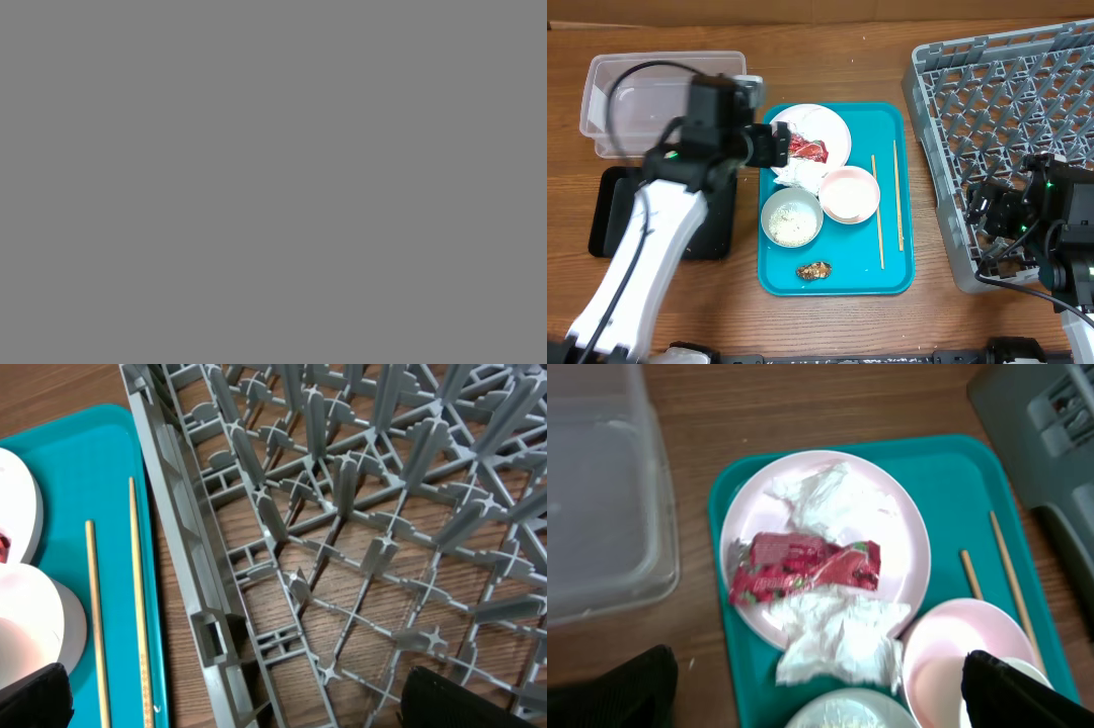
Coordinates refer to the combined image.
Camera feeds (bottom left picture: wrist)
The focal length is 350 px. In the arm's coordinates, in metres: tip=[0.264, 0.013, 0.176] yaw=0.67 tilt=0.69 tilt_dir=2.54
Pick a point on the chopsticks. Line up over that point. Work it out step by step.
Chopsticks: pixel (137, 588)
Spot straight below the gripper: (290, 655)
Offset right in the picture ≈ -0.131 m
Offset up in the picture ≈ 0.053 m
Picture right, in the arm's axes = (cos(yaw), sin(yaw)) = (cos(0.67), sin(0.67)) = (0.784, 0.621)
Picture up, in the arm's axes = (-sin(yaw), cos(yaw)) = (-0.621, 0.784)
Move = offset right * picture right + offset up * picture up = -0.131 * (0.784, 0.621) + 0.053 * (-0.621, 0.784) = (-0.136, -0.040) m
Target = tip + move = (0.264, 0.013) + (-0.136, -0.040) = (0.128, -0.027) m
Length of the move = sqrt((-0.136)^2 + (-0.040)^2) = 0.142 m
Lined up before moving (within 0.02 m)? 0.142 >= 0.02, so no
